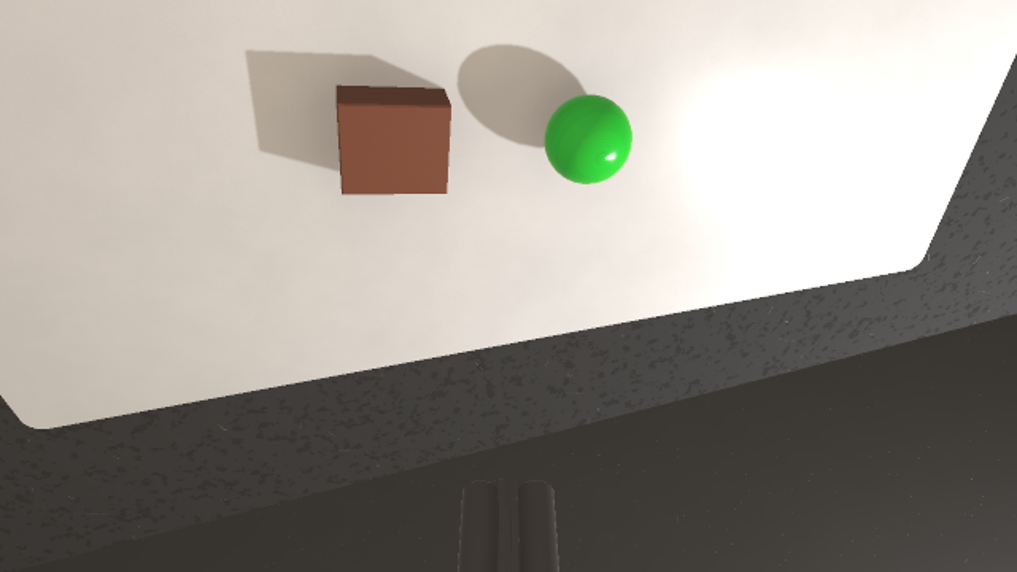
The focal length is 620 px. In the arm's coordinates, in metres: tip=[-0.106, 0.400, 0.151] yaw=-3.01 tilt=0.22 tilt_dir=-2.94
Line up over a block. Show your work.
Block: pixel (393, 140)
Where the gripper would land: (413, 138)
Error right in the picture ≈ -0.009 m
Error up in the picture ≈ 0.000 m
Picture right, in the arm's axes = (cos(yaw), sin(yaw)) = (cos(-3.01), sin(-3.01)) = (-0.991, -0.131)
Picture up, in the arm's axes = (-sin(yaw), cos(yaw)) = (0.131, -0.991)
Move = error right × picture right + error up × picture up = -0.009 × (-0.991, -0.131) + 0.000 × (0.131, -0.991) = (0.009, 0.001) m
Target = tip + move = (-0.106, 0.400) + (0.009, 0.001) = (-0.097, 0.401) m
Distance to move = √(0.009² + 0.001²) = 0.009 m
Lined up before the move (within 0.02 m)? 0.009 < 0.02, so yes
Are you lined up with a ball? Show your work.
Ball: pixel (588, 139)
Where the gripper would land: (413, 138)
Error right in the picture ≈ 0.079 m
Error up in the picture ≈ -0.001 m
Picture right, in the arm's axes = (cos(yaw), sin(yaw)) = (cos(-3.01), sin(-3.01)) = (-0.991, -0.131)
Picture up, in the arm's axes = (-sin(yaw), cos(yaw)) = (0.131, -0.991)
Move = error right × picture right + error up × picture up = 0.079 × (-0.991, -0.131) + (-0.001) × (0.131, -0.991) = (-0.078, -0.009) m
Target = tip + move = (-0.106, 0.400) + (-0.078, -0.009) = (-0.184, 0.391) m
Distance to move = √((-0.078)² + (-0.009)²) = 0.079 m
Lined up (within 0.02 m)? 0.079 ≥ 0.02, so no
